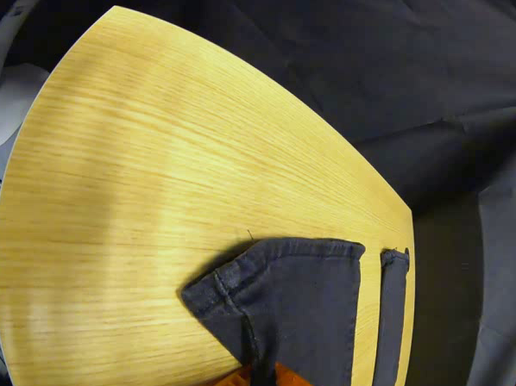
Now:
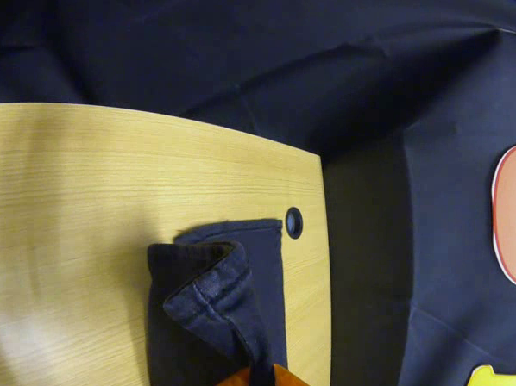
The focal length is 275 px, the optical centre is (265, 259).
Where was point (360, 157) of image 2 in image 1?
[442, 214]
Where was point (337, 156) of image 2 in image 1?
[425, 212]
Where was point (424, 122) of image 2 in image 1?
[491, 187]
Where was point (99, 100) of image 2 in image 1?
hidden
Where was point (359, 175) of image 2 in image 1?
[444, 225]
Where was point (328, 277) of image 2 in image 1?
[415, 305]
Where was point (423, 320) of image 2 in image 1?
[488, 335]
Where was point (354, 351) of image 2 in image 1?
[430, 367]
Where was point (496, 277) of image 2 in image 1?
out of view
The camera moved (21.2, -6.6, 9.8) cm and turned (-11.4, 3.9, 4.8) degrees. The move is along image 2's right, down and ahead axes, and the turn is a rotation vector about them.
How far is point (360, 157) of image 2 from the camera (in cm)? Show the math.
Same point in image 1: (442, 214)
Lens distortion: too large to triangulate
Depth ≈ 45.7 cm
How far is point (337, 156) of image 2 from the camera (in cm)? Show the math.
Same point in image 1: (425, 212)
Lens distortion: too large to triangulate
Depth ≈ 49.1 cm
